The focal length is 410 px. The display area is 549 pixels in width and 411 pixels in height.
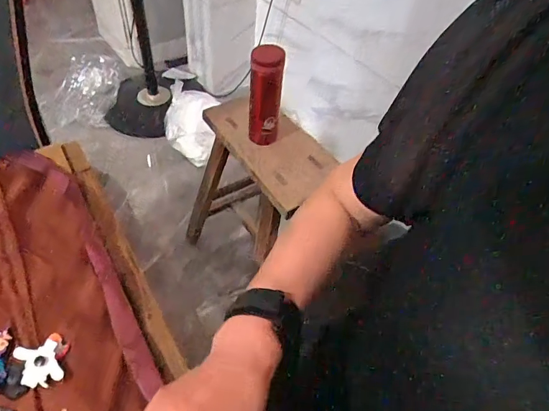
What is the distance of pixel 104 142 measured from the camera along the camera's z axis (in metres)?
1.40

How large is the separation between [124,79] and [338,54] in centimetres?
79.4

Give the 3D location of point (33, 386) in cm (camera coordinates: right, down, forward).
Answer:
(-22.5, 16.9, 35.4)

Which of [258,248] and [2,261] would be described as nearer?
[2,261]

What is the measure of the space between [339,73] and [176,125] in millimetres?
527

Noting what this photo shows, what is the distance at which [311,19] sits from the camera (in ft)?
3.99

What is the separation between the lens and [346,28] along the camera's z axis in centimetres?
104.0

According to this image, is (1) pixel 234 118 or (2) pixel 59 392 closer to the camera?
(2) pixel 59 392

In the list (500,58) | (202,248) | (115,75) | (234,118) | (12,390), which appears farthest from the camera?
(115,75)

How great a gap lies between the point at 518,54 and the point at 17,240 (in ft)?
1.68

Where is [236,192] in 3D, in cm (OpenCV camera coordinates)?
(-10.5, -3.5, 109.5)

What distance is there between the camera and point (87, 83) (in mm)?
1442

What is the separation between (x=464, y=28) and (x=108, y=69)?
1.41 meters

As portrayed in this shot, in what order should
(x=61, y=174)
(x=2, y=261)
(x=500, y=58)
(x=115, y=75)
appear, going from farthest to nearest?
1. (x=115, y=75)
2. (x=61, y=174)
3. (x=2, y=261)
4. (x=500, y=58)

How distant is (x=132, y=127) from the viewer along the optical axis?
4.755 feet

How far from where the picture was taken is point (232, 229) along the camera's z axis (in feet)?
3.78

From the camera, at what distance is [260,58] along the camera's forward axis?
0.68 meters

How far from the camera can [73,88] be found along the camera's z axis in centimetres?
142.8

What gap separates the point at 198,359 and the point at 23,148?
0.67 metres

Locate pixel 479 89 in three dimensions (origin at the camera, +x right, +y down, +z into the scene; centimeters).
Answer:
(13.6, -7.8, 29.5)

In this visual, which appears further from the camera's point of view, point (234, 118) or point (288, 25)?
point (288, 25)

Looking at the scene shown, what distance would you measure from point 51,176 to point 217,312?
25.64 inches

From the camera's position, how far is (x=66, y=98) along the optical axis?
4.650ft
